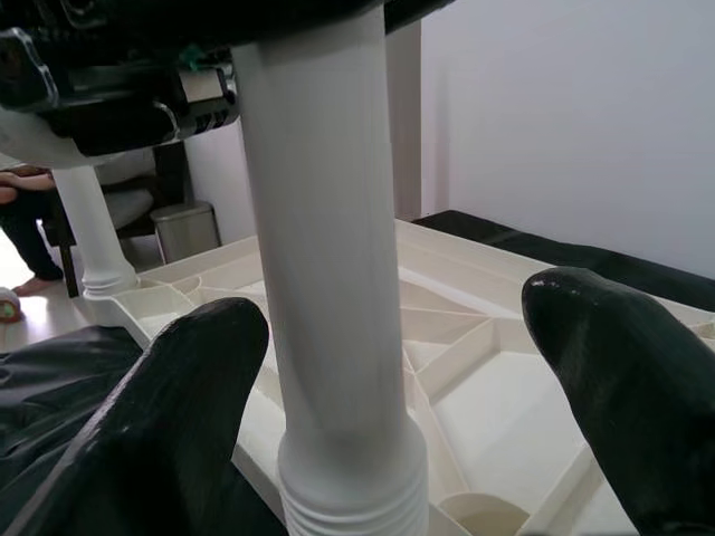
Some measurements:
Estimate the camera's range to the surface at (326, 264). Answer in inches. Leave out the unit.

4

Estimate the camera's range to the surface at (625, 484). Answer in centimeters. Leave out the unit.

7

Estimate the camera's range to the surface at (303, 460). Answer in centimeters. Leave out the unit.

11

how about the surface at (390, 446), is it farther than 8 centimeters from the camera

Yep

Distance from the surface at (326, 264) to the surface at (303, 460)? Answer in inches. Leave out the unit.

2

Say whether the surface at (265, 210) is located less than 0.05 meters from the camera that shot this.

Nope

